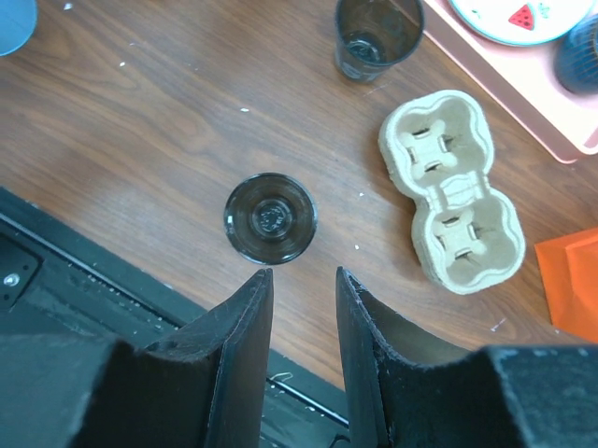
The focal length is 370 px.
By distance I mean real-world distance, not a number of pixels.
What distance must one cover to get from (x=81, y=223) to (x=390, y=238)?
371 millimetres

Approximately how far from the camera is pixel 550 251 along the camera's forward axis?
1.461ft

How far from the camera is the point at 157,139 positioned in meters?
0.433

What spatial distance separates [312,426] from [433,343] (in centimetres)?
44.1

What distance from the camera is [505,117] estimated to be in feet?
1.519

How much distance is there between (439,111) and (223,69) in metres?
0.254

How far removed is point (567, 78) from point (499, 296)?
0.276 m

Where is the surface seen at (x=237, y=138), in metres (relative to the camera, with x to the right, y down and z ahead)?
(-0.082, -0.109, 0.440)

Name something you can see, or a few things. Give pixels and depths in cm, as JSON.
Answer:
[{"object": "cup", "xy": [271, 218], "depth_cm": 44.4}, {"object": "pulp carrier", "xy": [453, 187], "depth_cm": 38.6}, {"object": "pink tray", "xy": [533, 98], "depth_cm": 44.9}]

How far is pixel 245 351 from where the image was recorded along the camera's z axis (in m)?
0.084

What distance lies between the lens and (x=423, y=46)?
1.485 feet

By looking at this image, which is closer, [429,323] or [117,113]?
[117,113]

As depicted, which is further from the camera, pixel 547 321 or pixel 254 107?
pixel 547 321

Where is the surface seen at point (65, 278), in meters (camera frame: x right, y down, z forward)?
(-0.284, 0.058, 0.429)

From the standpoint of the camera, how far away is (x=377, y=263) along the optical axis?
1.502 feet

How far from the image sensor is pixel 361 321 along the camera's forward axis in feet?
0.296

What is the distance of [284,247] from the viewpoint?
15.48 inches

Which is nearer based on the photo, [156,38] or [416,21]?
[416,21]
